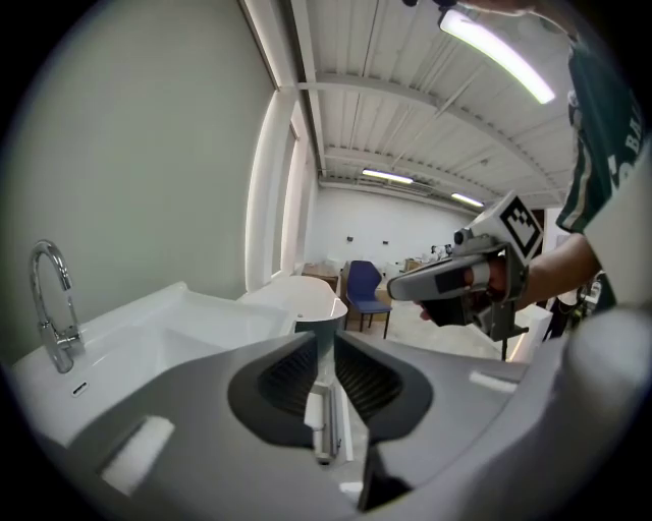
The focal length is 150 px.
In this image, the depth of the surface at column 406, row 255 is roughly 4.45m.
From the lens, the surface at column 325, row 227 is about 4.41m away.
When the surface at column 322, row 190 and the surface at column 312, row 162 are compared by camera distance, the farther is the surface at column 322, row 190.
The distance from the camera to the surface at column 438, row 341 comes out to 1.52m.
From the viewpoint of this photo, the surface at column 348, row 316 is 1.92m away.
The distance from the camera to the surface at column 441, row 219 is 4.26m.
